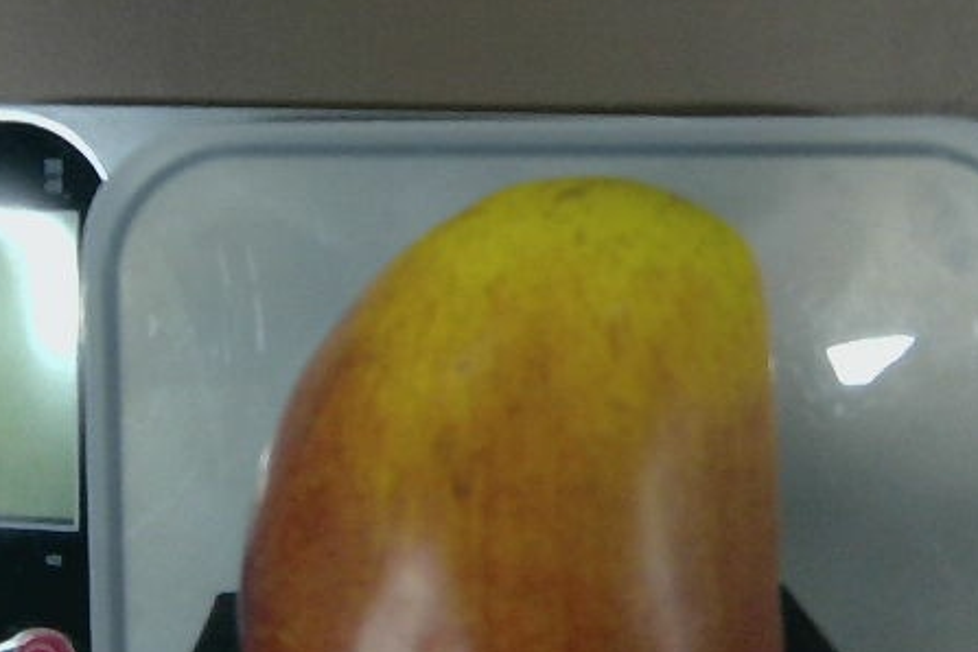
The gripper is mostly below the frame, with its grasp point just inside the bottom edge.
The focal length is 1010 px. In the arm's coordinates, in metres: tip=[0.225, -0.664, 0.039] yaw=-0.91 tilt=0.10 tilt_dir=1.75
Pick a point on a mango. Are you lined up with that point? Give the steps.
Mango: pixel (510, 574)
Spot straight below the gripper: (495, 629)
Error right in the picture: about 0.003 m
Error up in the picture: about 0.020 m
Picture right, in the arm's axes = (cos(yaw), sin(yaw)) = (cos(-0.91), sin(-0.91)) = (0.614, -0.790)
Picture up, in the arm's axes = (-sin(yaw), cos(yaw)) = (0.790, 0.614)
Move = error right * picture right + error up * picture up = 0.003 * (0.614, -0.790) + 0.020 * (0.790, 0.614) = (0.018, 0.010) m
Goal = tip + move = (0.225, -0.664) + (0.018, 0.010) = (0.243, -0.654) m
Length of the move = sqrt(0.018^2 + 0.010^2) = 0.021 m
Lined up (within 0.02 m)? 0.021 >= 0.02, so no
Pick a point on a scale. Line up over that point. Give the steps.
Scale: pixel (84, 296)
Spot straight below the gripper: (495, 629)
Error right in the picture: about -0.074 m
Error up in the picture: about 0.051 m
Picture right, in the arm's axes = (cos(yaw), sin(yaw)) = (cos(-0.91), sin(-0.91)) = (0.614, -0.790)
Picture up, in the arm's axes = (-sin(yaw), cos(yaw)) = (0.790, 0.614)
Move = error right * picture right + error up * picture up = -0.074 * (0.614, -0.790) + 0.051 * (0.790, 0.614) = (-0.005, 0.090) m
Goal = tip + move = (0.225, -0.664) + (-0.005, 0.090) = (0.220, -0.574) m
Length of the move = sqrt((-0.005)^2 + 0.090^2) = 0.090 m
Already lined up (within 0.02 m)? 0.090 >= 0.02, so no
